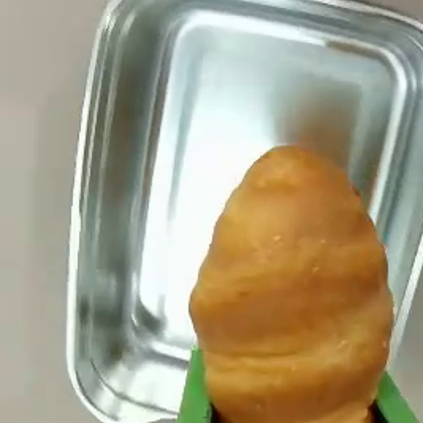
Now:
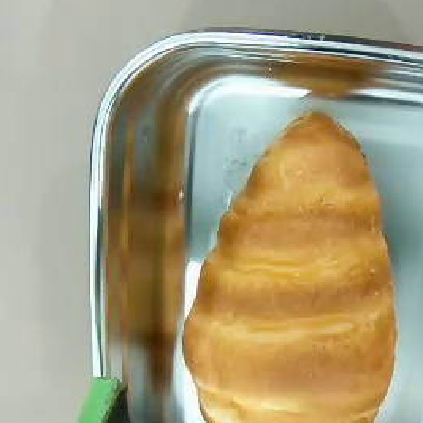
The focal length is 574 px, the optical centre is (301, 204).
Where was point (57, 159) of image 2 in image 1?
[66, 65]
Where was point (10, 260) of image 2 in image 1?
[15, 146]
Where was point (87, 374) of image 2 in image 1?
[65, 250]
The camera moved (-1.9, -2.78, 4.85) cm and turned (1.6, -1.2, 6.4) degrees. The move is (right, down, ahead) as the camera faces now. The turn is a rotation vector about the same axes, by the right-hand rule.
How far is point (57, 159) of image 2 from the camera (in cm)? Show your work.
In image 1: (66, 65)
Lens distortion: too large to triangulate
Estimated depth ≈ 19.3 cm
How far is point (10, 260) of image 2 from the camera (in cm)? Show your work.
In image 1: (15, 146)
Lens distortion: too large to triangulate
Estimated depth ≈ 20.5 cm
